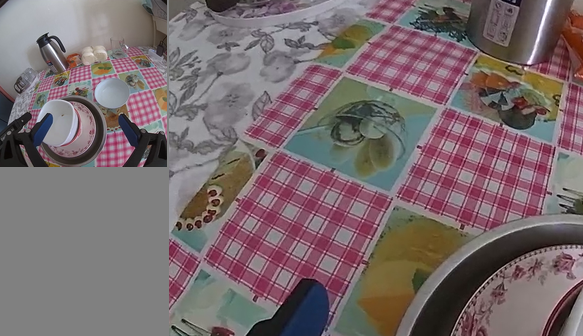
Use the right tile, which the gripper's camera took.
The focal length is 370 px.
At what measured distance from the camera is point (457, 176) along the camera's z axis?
32.2cm

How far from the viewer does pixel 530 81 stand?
1.322 feet

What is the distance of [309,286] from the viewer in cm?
10.6

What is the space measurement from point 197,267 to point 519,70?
0.415 metres

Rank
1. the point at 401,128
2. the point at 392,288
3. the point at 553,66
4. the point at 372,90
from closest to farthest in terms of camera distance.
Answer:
the point at 392,288 < the point at 401,128 < the point at 372,90 < the point at 553,66

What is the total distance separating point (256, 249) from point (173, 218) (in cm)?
9.8

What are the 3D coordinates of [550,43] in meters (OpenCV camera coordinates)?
(0.217, -0.166, 0.413)

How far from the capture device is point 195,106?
1.277 ft

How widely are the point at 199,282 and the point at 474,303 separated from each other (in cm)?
21.7

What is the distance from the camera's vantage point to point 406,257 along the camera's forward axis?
275mm

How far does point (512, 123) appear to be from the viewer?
360mm

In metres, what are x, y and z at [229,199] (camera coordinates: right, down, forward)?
(-0.135, 0.026, 0.312)

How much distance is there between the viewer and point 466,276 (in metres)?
0.204

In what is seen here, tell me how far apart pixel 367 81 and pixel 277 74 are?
0.363ft

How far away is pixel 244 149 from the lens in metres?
0.345

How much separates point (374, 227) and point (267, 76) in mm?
237

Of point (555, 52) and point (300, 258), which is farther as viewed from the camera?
point (555, 52)

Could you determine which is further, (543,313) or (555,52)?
(555,52)

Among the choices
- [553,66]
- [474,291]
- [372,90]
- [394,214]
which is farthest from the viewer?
[553,66]

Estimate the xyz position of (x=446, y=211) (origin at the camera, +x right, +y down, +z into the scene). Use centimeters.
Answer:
(5.9, 3.6, 30.0)

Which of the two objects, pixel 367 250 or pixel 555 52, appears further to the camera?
pixel 555 52

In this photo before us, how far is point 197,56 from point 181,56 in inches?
1.35

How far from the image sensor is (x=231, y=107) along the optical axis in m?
0.383
